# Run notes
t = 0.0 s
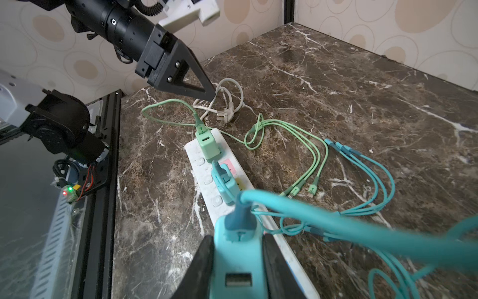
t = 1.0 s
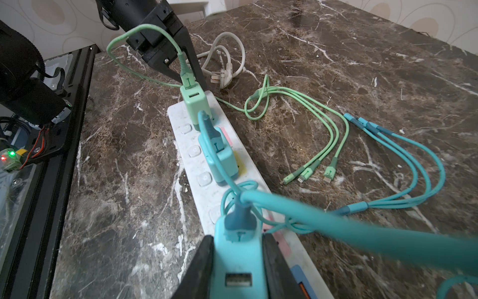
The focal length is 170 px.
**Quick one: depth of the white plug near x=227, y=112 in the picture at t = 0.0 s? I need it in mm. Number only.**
380

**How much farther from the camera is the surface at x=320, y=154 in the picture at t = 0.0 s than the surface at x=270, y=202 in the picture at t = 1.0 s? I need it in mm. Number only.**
246

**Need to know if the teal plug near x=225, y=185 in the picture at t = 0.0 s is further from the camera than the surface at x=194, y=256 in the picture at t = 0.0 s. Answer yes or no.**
yes

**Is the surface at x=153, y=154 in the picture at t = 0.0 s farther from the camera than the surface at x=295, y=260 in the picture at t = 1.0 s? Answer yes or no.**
yes

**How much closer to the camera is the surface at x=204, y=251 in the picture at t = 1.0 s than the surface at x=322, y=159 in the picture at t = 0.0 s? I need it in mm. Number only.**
223

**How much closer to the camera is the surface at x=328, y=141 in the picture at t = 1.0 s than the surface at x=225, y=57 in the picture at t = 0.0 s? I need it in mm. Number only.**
365

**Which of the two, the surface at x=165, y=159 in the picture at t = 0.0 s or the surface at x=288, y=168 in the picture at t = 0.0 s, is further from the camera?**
surface at x=165, y=159 in the picture at t = 0.0 s

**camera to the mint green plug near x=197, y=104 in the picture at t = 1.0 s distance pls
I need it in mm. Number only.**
200

